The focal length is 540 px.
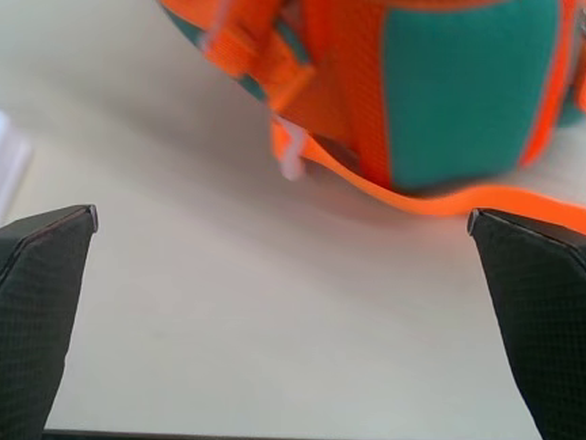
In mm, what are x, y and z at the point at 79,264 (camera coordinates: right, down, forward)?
(-39, 8, 94)

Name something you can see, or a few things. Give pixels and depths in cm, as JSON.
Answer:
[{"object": "backpack", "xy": [463, 30], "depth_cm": 13.7}]

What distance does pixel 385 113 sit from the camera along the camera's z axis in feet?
0.530

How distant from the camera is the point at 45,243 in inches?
3.03

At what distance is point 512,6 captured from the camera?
134mm

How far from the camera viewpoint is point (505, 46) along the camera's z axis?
14.2 cm

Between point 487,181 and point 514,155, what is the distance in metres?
0.013

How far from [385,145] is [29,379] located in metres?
0.127

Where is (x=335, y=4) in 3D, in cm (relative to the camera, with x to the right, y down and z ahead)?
(1.2, -6.0, 14.7)

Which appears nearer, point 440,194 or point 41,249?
point 41,249

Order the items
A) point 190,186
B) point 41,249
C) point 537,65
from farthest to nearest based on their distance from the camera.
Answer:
point 190,186 > point 537,65 > point 41,249

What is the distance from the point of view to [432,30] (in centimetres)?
13.7

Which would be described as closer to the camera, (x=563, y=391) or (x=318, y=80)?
(x=563, y=391)

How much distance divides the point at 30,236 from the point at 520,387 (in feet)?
0.259

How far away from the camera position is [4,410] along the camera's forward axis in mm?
65

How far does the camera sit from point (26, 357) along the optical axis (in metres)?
0.070

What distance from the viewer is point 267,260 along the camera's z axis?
19.4 cm

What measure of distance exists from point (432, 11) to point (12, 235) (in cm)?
11.0
